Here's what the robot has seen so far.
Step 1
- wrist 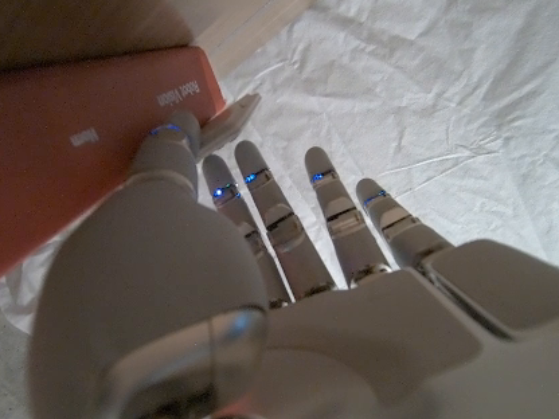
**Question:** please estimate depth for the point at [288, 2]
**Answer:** 0.291m

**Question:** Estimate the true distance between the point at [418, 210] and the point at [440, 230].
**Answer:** 0.059m

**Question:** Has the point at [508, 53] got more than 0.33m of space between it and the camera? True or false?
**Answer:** true

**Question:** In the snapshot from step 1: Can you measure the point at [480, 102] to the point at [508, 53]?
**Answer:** 0.066m

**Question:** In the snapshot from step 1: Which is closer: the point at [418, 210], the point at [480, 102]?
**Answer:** the point at [480, 102]

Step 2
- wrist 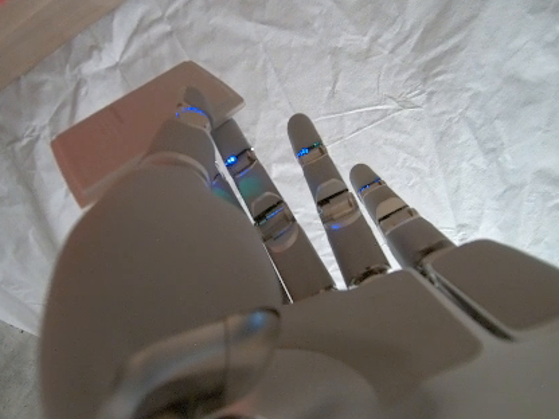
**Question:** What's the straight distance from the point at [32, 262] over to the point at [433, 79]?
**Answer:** 0.950m

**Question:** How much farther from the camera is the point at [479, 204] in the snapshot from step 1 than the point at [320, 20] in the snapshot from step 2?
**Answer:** 0.080m

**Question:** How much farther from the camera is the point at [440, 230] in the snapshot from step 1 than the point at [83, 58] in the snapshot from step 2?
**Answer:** 0.095m

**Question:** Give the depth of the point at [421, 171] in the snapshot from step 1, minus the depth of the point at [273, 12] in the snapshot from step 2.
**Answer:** 0.074m

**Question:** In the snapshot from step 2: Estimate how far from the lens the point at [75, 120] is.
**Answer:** 0.541m

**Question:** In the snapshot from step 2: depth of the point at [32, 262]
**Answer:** 0.712m

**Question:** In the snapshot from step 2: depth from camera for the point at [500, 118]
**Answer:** 0.535m

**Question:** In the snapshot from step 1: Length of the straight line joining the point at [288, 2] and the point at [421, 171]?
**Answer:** 0.373m

